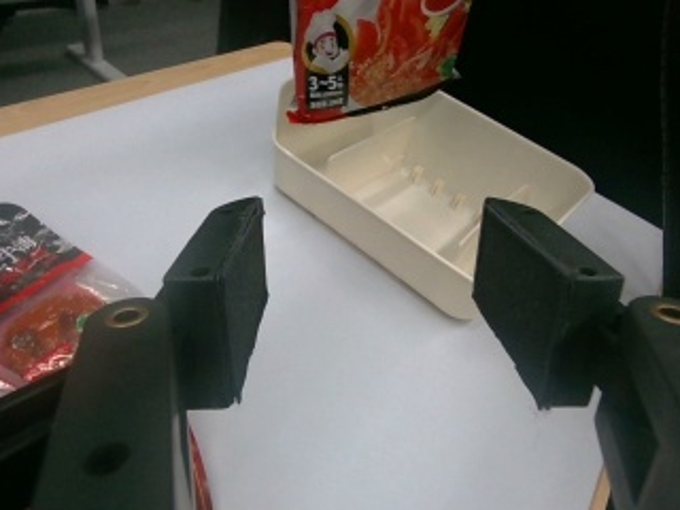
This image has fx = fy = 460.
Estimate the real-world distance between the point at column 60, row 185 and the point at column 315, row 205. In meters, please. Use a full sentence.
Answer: The vector from the point at column 60, row 185 to the point at column 315, row 205 has a length of 0.200 m.
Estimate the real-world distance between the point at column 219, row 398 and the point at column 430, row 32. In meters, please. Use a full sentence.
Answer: The vector from the point at column 219, row 398 to the point at column 430, row 32 has a length of 0.351 m.
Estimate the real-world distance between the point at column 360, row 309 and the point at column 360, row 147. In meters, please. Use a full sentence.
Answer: The vector from the point at column 360, row 309 to the point at column 360, row 147 has a length of 0.141 m.
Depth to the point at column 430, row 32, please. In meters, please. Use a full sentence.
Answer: Along the camera's viewing axis, the point at column 430, row 32 is 0.357 m out.
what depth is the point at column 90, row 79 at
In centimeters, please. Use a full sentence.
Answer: Measured from the camera, the point at column 90, row 79 is 167.7 cm away.
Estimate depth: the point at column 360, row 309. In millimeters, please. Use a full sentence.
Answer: Measured from the camera, the point at column 360, row 309 is 338 mm away.
